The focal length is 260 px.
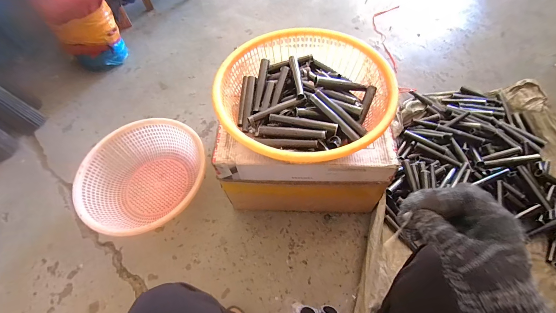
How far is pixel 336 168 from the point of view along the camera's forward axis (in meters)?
0.628

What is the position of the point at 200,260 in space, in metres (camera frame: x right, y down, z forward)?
(-0.236, 0.317, 0.805)

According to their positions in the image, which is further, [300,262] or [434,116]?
[434,116]

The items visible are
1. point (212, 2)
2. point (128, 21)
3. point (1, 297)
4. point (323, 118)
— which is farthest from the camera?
point (212, 2)

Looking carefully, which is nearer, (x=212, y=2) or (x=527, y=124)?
(x=527, y=124)

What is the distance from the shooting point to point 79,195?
80.7 centimetres

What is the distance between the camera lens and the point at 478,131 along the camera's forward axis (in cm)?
90.7

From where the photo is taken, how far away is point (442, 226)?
0.792 feet

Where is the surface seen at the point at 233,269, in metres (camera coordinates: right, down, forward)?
(-0.134, 0.337, 0.789)

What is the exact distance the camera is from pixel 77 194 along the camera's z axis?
0.803 m

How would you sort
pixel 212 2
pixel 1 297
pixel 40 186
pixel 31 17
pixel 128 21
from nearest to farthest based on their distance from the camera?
pixel 1 297
pixel 40 186
pixel 31 17
pixel 128 21
pixel 212 2

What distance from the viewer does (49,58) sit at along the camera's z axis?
123.6 cm

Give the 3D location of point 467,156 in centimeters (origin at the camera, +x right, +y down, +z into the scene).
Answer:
(63.2, 0.1, 87.7)

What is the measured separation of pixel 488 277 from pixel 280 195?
66.5 centimetres

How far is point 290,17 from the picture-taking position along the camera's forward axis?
141.1 cm

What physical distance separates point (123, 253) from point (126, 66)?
0.877 metres

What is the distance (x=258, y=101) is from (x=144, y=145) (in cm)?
58.0

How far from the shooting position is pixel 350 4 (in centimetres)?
146.6

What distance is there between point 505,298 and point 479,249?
1.52 inches

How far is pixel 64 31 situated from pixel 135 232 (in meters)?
0.839

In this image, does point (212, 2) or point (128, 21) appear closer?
point (128, 21)

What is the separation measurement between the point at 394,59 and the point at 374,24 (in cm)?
28.8

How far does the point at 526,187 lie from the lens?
2.646 feet
